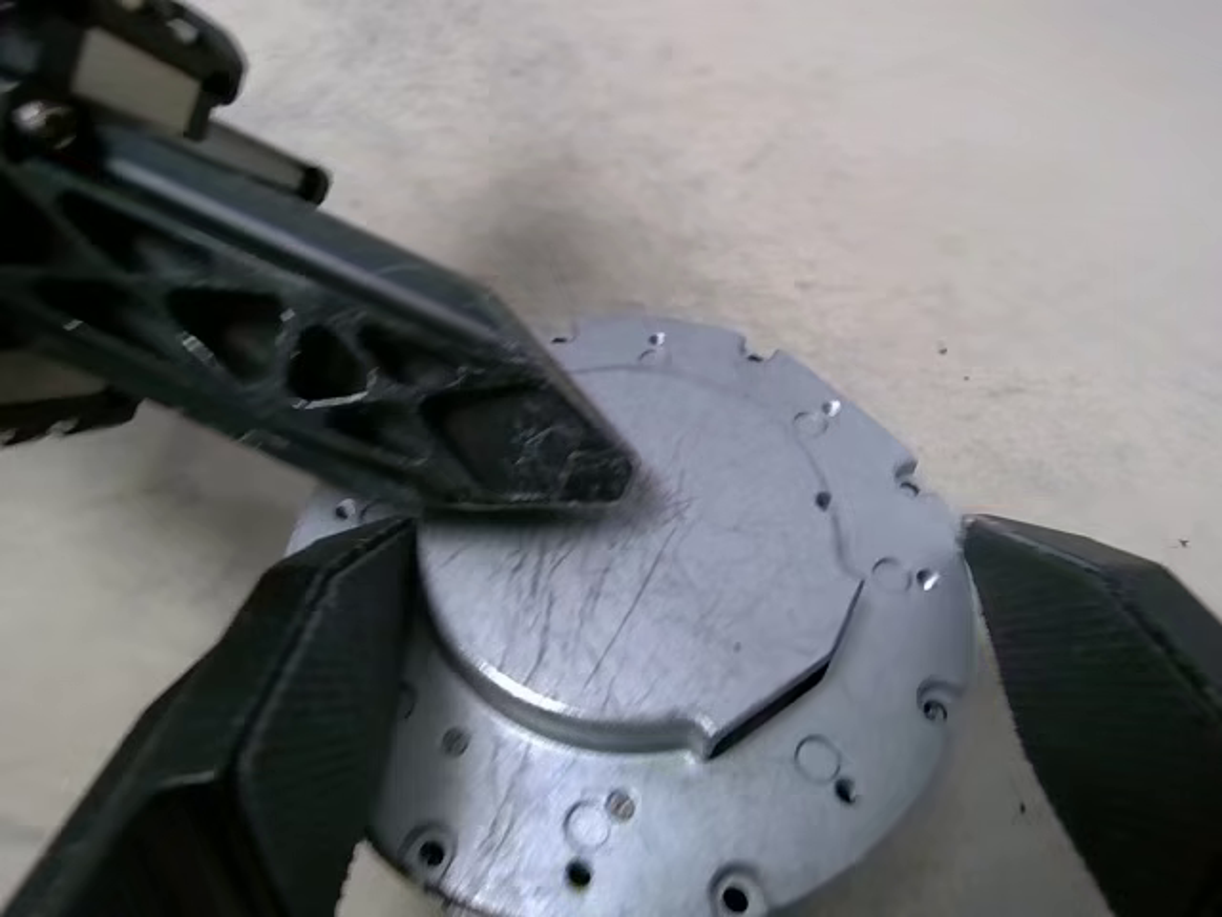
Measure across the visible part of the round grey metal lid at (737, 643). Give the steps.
True span: about 6.2 cm
Edge pixels: (424, 593), (966, 681)
Span in the image = sqrt((966 - 424)^2 + (681 - 593)^2) = 549 px
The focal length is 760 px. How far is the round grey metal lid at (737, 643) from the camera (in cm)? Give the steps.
Depth = focal length * true span / span in the image = 760 * 6.2 / 549 = 8.6 cm
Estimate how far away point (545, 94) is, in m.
0.198
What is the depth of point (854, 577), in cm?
8.8
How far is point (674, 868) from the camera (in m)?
0.072
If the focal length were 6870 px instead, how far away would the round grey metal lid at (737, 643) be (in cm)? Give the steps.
Depth = focal length * true span / span in the image = 6870 * 6.2 / 549 = 77.6 cm
